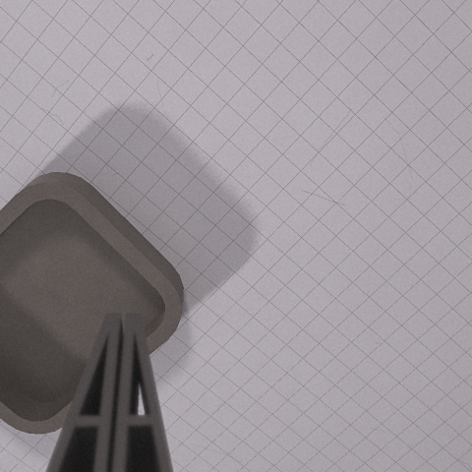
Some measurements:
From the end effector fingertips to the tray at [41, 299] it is 226 mm.
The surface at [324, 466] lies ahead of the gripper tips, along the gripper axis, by 106 mm.
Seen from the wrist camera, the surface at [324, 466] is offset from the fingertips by 88 mm to the right.
